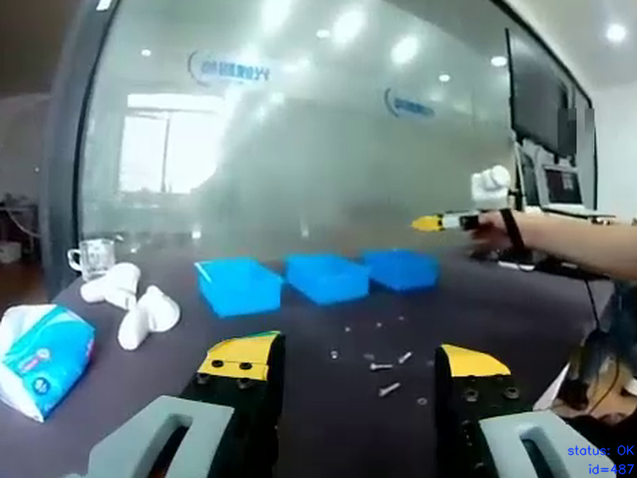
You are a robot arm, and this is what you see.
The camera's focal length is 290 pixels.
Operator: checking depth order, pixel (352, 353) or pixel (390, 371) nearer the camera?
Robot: pixel (390, 371)
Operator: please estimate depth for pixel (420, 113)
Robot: 38.2 in
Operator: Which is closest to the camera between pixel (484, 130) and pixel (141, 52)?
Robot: pixel (141, 52)
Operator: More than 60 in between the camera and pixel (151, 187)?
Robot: no
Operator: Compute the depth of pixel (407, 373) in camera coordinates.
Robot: 11.3 in
